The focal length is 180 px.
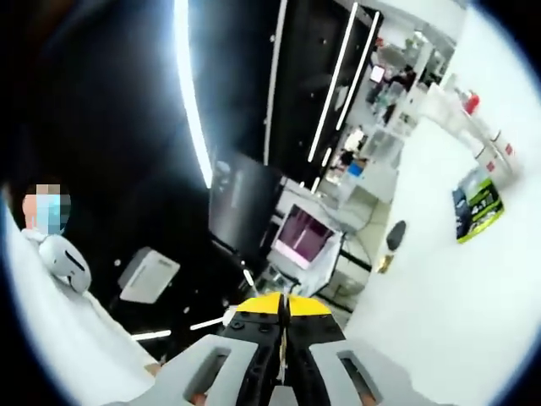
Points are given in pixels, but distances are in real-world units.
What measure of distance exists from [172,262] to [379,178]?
11.186ft

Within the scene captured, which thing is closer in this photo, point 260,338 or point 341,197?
point 260,338

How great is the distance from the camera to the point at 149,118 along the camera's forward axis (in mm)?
1341

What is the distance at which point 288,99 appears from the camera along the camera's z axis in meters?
3.121

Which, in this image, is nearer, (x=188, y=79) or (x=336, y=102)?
(x=188, y=79)

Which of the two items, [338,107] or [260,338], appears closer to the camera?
[260,338]

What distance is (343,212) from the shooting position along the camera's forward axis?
136.23 inches

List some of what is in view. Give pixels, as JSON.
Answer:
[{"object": "white tabletop", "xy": [439, 296]}, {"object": "white bottles", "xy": [482, 144]}, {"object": "green box", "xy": [476, 208]}]

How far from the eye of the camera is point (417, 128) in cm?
71.8

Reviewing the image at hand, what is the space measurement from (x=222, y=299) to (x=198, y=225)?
2.459 meters

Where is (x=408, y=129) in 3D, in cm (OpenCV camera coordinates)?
(145.9, -93.9, 152.1)

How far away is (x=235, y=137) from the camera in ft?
8.956

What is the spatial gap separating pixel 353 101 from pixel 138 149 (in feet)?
17.833

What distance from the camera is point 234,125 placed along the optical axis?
2553mm

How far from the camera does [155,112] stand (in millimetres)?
1361

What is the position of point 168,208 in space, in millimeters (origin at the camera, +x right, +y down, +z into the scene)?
(-1668, -45, 2270)

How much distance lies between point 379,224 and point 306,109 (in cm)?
309.9

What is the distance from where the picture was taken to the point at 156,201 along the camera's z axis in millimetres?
2028
